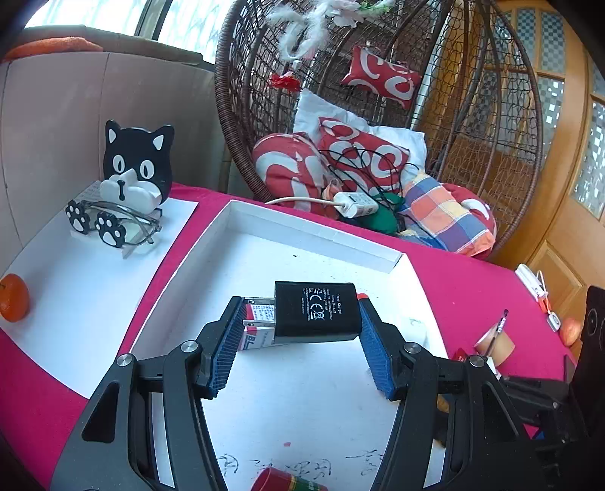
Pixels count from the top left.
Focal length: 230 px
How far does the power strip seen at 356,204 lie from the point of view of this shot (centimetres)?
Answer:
43.7 cm
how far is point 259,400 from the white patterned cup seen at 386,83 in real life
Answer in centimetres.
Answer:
not in frame
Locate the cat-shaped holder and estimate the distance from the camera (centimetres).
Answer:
136,166, 23.1 cm
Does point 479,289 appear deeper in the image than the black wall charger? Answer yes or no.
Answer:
yes
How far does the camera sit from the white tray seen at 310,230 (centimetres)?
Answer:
30.2 cm
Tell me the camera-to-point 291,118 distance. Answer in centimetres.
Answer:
65.6 cm
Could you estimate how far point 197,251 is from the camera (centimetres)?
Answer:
20.4 cm
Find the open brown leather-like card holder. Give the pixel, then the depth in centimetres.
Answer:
no open brown leather-like card holder visible
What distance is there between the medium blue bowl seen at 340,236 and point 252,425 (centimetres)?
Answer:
can't see any medium blue bowl
